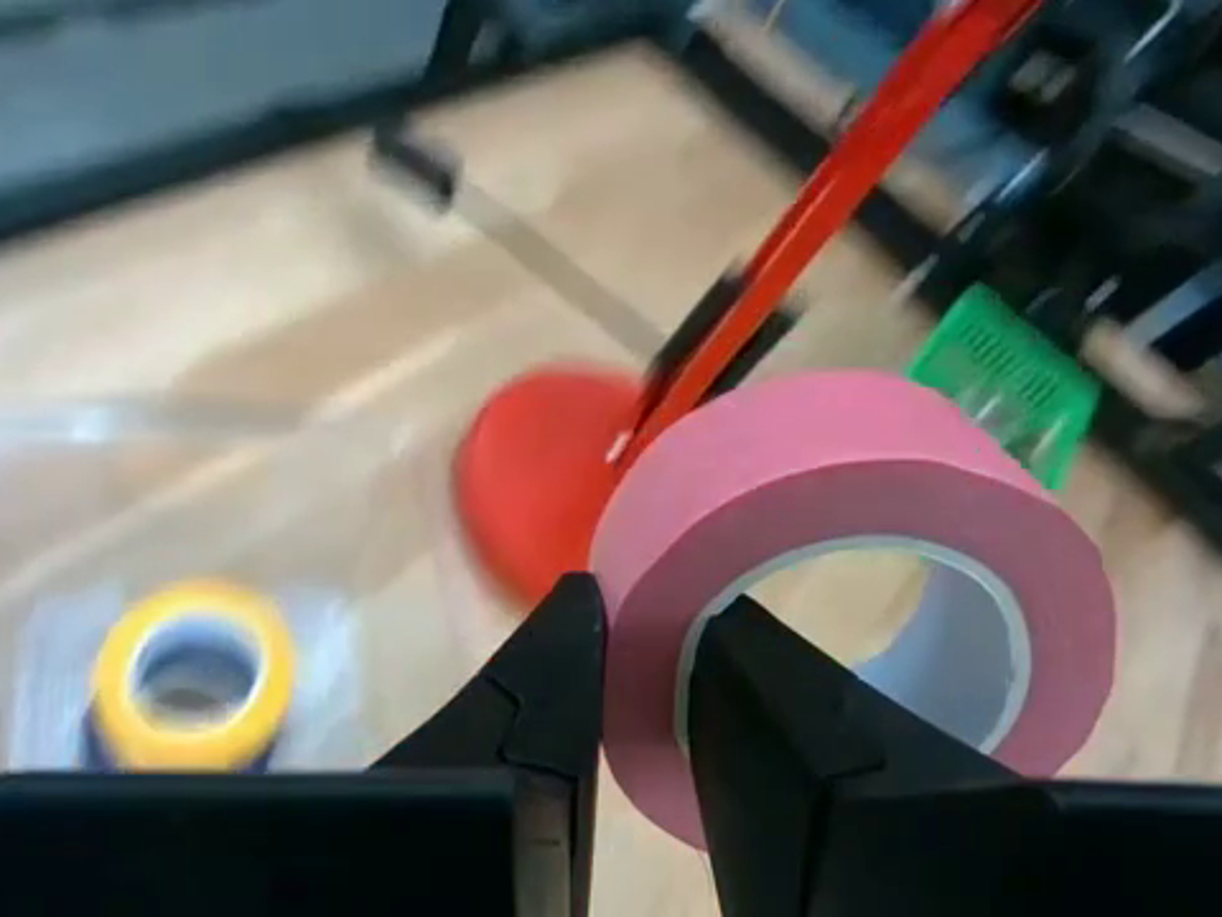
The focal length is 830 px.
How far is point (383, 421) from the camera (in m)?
0.420
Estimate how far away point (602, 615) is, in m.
0.092
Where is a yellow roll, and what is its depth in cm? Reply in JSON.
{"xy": [204, 612], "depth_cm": 28.7}
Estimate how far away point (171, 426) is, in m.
0.376
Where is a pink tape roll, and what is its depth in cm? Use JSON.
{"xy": [826, 459], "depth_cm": 8.8}
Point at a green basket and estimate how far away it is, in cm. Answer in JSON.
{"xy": [1024, 390], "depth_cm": 58.3}
